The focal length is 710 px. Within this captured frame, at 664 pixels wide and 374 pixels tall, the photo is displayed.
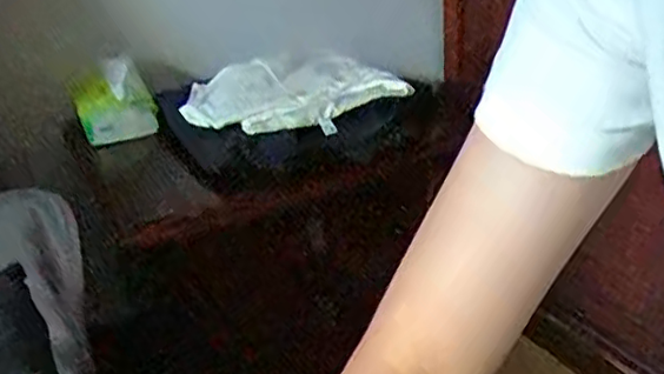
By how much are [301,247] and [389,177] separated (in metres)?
0.164

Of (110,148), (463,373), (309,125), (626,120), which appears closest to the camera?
(626,120)

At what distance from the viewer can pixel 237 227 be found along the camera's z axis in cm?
84.6

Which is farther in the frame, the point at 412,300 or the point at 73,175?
the point at 73,175

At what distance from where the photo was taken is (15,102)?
2.427ft

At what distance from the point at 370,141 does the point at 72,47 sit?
395mm

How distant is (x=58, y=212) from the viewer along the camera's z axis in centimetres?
96.8

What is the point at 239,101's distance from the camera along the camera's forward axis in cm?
98.3

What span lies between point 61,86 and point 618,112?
0.763 meters

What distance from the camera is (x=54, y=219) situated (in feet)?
3.176

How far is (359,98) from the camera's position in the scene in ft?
3.120

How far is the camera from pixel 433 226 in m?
0.332

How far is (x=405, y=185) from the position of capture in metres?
1.010

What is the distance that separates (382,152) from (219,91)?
248mm

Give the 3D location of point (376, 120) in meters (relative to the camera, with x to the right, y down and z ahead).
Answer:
(0.060, -0.090, 0.958)

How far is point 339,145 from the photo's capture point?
36.43 inches

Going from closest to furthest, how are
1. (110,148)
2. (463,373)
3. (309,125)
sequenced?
(463,373), (309,125), (110,148)

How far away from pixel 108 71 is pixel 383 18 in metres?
0.582

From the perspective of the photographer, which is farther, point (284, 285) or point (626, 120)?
point (284, 285)

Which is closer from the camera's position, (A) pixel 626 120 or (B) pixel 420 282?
(A) pixel 626 120

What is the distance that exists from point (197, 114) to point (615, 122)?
745 millimetres

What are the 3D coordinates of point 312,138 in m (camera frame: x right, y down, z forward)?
(-0.025, -0.063, 0.905)

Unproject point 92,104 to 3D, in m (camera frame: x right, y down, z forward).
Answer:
(-0.323, -0.112, 0.951)
